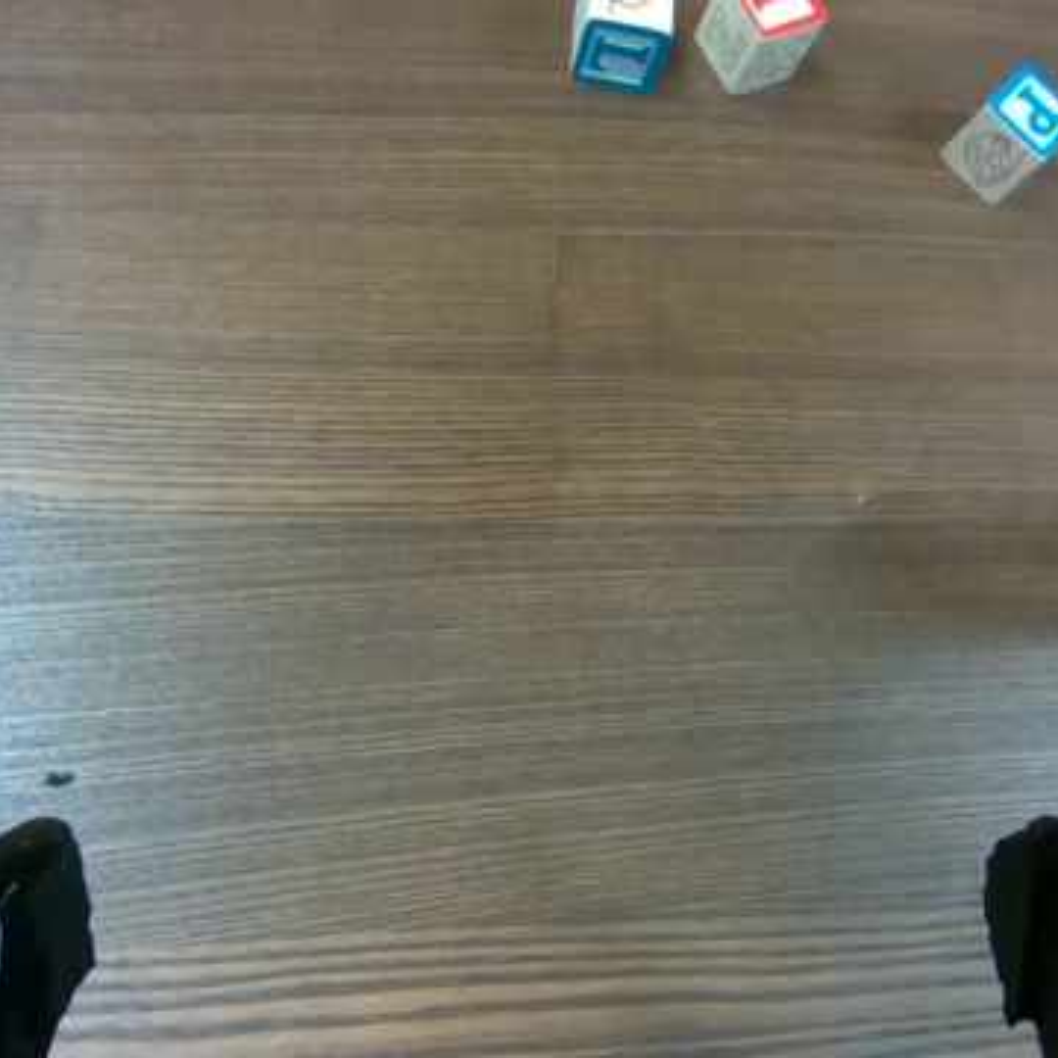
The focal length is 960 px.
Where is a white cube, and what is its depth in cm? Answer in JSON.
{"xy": [750, 63], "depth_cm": 33.9}
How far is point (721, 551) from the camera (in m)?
0.31
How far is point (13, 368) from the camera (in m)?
0.28
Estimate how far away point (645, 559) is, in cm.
30.5
